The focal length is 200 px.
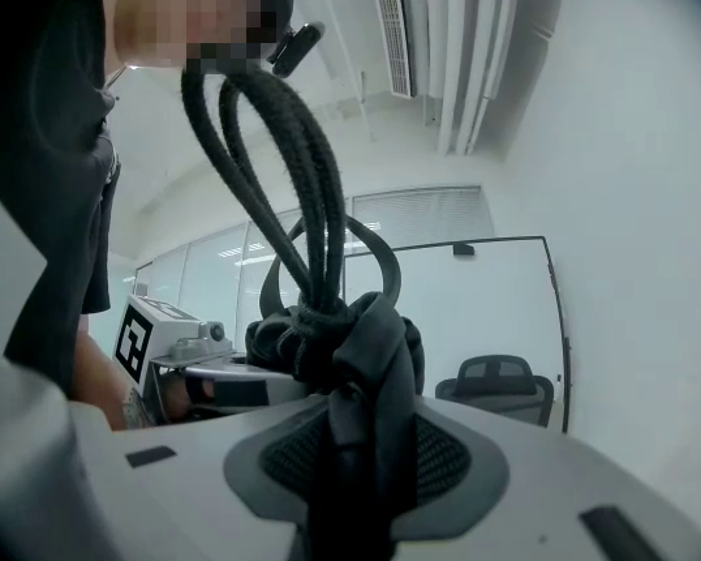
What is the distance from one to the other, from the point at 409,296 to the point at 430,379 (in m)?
0.44

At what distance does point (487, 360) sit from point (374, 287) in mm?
680

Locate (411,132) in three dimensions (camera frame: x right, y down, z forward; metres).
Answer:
(0.565, -1.472, 1.662)

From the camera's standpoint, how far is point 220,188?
222.2 cm

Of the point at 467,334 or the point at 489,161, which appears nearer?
the point at 467,334

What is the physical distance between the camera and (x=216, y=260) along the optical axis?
6.366ft

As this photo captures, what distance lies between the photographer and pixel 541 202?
0.95 metres

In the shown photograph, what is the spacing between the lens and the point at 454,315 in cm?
90.5

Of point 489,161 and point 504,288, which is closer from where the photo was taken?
point 504,288

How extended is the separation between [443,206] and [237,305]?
1.97m

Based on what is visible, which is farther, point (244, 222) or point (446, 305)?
point (244, 222)

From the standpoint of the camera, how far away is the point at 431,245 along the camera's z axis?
40.52 inches

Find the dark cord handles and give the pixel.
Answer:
[292,162]

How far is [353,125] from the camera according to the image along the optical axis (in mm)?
1873

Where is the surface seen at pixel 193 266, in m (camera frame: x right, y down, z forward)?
(-1.885, -0.194, 2.060)

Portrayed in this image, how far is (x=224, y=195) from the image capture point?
84.79 inches

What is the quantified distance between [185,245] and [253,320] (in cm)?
167.4

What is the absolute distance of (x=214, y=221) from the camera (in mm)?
2102
